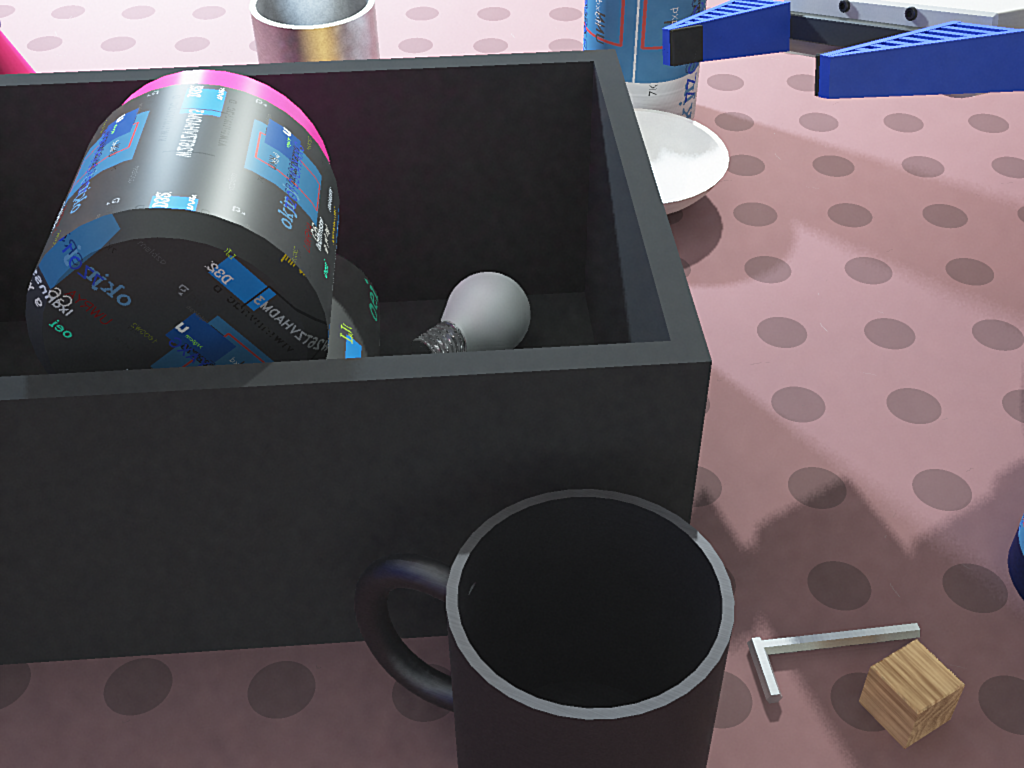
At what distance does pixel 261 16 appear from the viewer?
61.5 centimetres

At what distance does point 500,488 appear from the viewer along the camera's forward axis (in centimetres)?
36.1

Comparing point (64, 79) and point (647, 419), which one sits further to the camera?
point (64, 79)

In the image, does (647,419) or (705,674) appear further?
(647,419)

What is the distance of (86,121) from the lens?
0.48 meters

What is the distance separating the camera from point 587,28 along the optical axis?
0.64m

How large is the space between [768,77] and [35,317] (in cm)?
50.9

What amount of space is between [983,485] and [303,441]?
274 mm

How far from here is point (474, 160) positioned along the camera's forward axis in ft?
1.64

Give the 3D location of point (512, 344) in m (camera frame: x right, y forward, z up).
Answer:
(0.000, 0.503, 0.017)

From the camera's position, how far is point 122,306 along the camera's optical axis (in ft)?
1.11

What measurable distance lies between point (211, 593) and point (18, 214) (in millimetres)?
216

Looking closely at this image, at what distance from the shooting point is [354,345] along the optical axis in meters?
0.44

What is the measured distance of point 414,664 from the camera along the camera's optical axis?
36.3cm

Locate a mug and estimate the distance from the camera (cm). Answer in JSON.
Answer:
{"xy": [568, 634], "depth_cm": 37.2}

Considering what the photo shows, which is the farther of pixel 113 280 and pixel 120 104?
pixel 120 104

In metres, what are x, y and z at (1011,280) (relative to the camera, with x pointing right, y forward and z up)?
(0.240, 0.561, 0.050)

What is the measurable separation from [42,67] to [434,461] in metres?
0.52

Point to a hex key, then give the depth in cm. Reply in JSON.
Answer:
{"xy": [817, 643], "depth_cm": 40.0}
